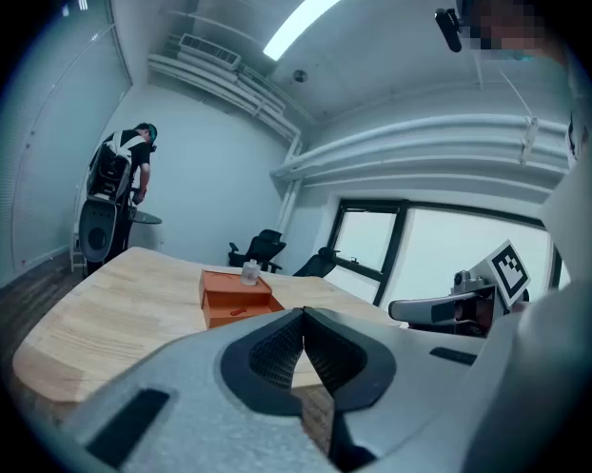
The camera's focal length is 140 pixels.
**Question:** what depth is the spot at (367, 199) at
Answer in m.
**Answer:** 1.76 m

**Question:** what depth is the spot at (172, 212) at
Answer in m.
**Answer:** 1.71 m

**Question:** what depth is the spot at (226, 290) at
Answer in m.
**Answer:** 0.41 m

